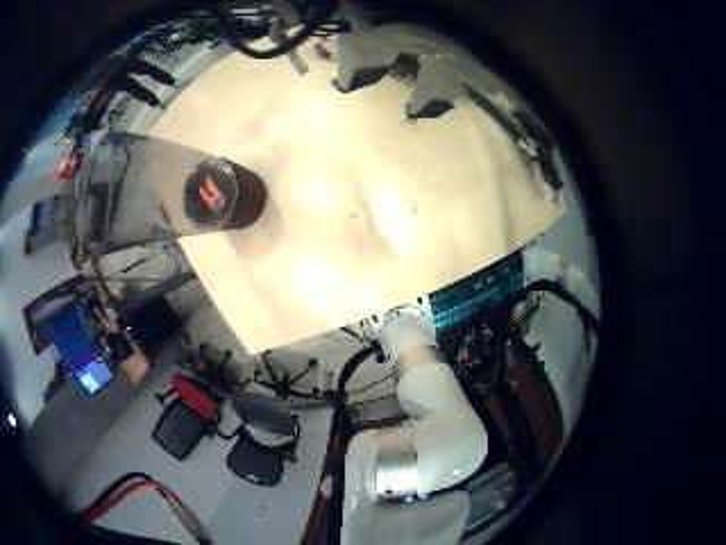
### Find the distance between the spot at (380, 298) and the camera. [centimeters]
29.7

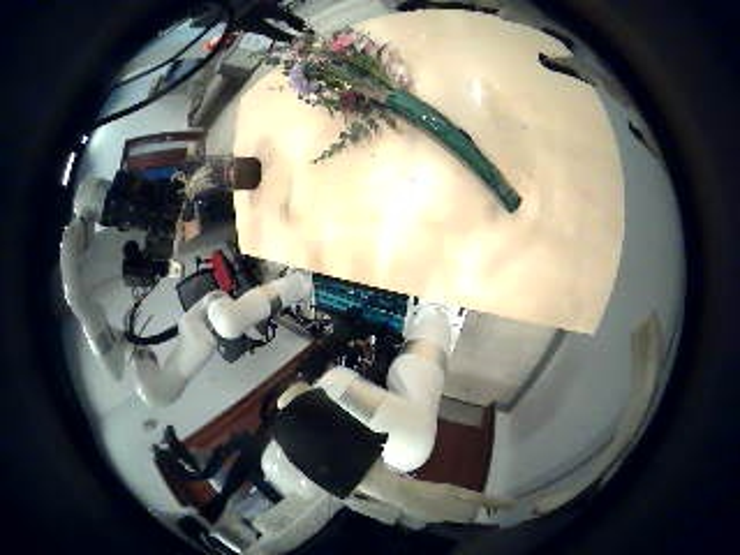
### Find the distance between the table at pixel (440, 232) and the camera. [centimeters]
29.8

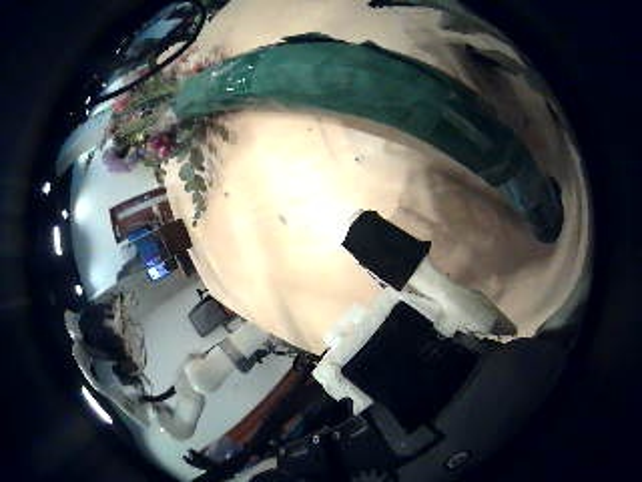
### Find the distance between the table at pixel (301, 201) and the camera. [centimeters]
11.1

